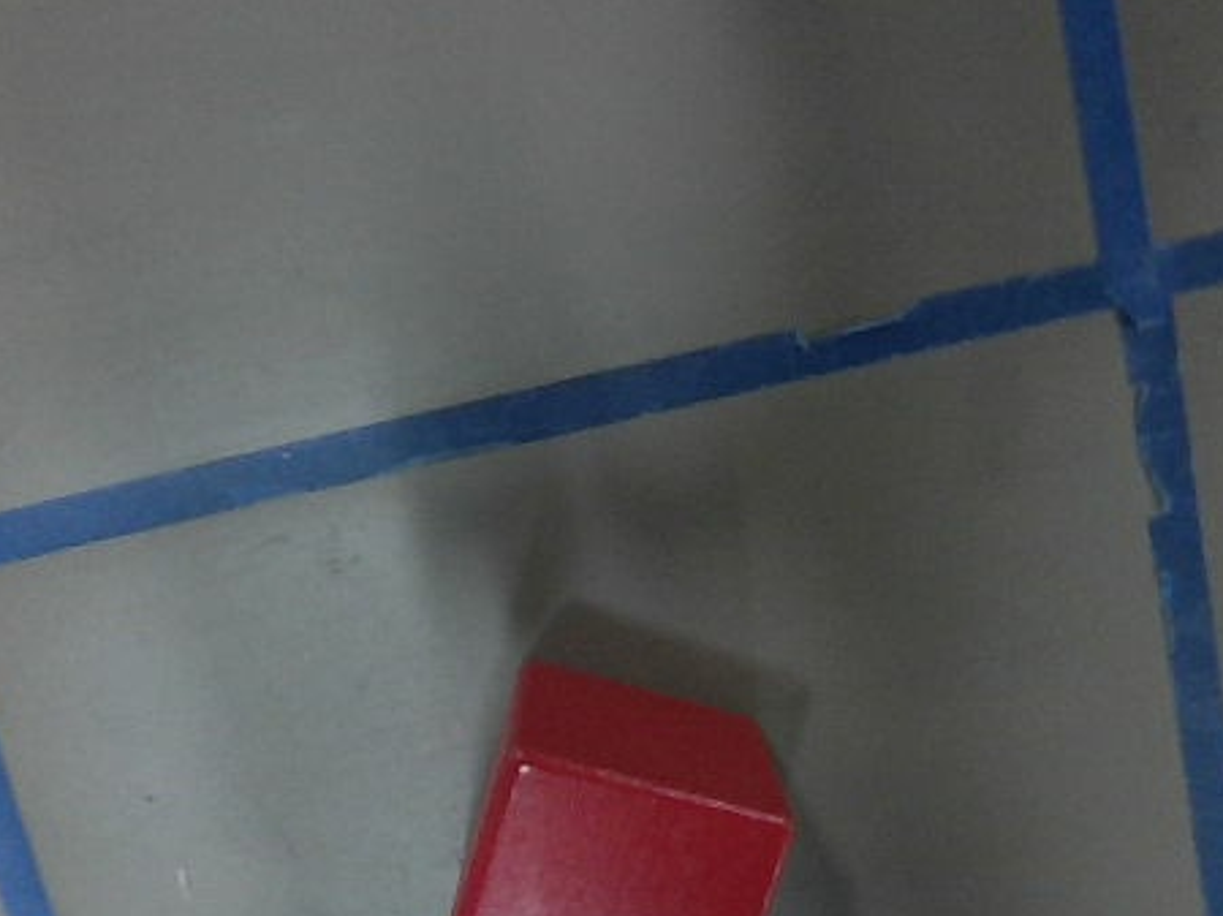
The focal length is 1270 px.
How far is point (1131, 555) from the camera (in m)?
0.246
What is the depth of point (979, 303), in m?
0.237
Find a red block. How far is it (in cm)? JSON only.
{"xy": [615, 903], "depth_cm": 21.0}
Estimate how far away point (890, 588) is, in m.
0.247
